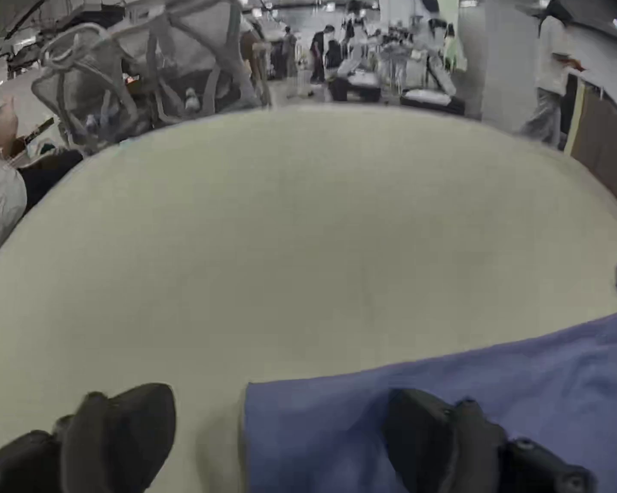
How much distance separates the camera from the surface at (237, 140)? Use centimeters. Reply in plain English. That's 40.5 cm.
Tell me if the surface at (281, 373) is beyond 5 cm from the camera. yes
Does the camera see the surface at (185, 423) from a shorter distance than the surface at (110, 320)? yes
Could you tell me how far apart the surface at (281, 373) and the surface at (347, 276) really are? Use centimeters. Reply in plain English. Somewhere around 7.8 cm.
